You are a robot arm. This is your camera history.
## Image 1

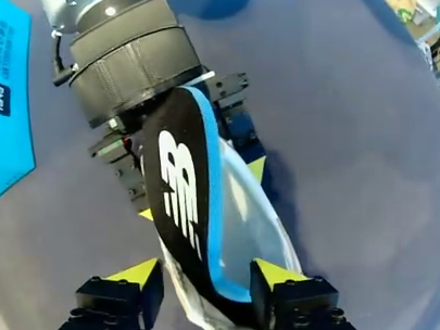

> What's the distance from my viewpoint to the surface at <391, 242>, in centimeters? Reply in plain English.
The surface at <391, 242> appears at a camera distance of 22.2 cm.
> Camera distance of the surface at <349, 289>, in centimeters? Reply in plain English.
The camera is separated from the surface at <349, 289> by 22.1 cm.
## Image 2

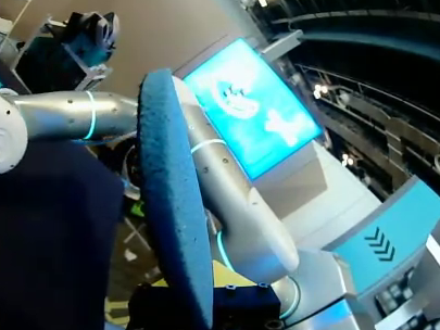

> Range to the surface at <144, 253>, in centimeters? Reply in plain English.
From the lens, the surface at <144, 253> is about 191.8 cm away.
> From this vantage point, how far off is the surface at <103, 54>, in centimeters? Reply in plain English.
The surface at <103, 54> has a depth from the camera of 153.2 cm.
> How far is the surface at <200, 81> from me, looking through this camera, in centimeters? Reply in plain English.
Measured from the camera, the surface at <200, 81> is 182.1 cm away.
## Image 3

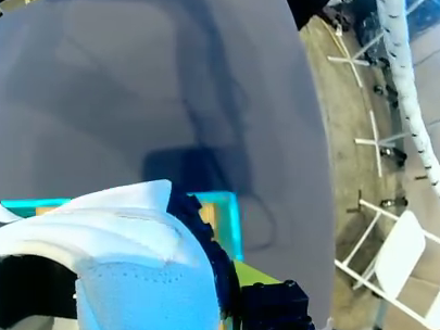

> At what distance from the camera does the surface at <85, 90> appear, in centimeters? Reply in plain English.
The depth of the surface at <85, 90> is 39.0 cm.
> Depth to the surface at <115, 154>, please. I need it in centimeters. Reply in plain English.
The surface at <115, 154> is at a depth of 38.1 cm.
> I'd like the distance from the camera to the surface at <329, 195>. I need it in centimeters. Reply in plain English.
The surface at <329, 195> lies at roughly 42.4 cm from the camera.
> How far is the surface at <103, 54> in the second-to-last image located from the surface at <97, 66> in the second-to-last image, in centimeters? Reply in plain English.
The surface at <97, 66> in the second-to-last image lies at a distance from the surface at <103, 54> in the second-to-last image of about 15.5 cm.
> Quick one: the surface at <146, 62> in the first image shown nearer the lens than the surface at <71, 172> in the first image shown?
Yes.
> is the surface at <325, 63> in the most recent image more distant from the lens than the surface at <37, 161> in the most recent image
Yes.
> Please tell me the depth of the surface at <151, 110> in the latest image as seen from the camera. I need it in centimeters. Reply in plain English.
The distance from the camera to the surface at <151, 110> in the latest image is 40.2 cm.
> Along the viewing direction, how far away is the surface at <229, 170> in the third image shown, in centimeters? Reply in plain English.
The z-distance from the camera to the surface at <229, 170> in the third image shown is 40.4 cm.
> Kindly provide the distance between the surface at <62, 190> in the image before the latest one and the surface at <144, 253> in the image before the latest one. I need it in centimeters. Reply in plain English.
The distance separating the surface at <62, 190> in the image before the latest one and the surface at <144, 253> in the image before the latest one is roughly 147.3 cm.
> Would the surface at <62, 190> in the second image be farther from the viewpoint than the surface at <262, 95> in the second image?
No.
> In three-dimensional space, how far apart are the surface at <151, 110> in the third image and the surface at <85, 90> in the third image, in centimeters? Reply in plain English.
Measured point to point, the surface at <151, 110> in the third image and the surface at <85, 90> in the third image are 15.4 cm apart.
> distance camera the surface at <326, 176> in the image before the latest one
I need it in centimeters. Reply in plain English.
The image puts the surface at <326, 176> in the image before the latest one at a depth of 309.0 cm.
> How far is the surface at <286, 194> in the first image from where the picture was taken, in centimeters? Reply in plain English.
The distance between the lens and the surface at <286, 194> in the first image is 23.6 cm.
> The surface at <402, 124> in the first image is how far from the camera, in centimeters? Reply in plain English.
Along the camera's viewing axis, the surface at <402, 124> in the first image is 23.4 cm out.
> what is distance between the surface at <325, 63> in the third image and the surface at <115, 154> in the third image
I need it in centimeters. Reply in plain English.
The surface at <115, 154> in the third image lies at a distance from the surface at <325, 63> in the third image of about 153.1 cm.
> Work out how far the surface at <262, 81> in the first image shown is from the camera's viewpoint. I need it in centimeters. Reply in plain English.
The distance from the camera to the surface at <262, 81> in the first image shown is 24.9 cm.
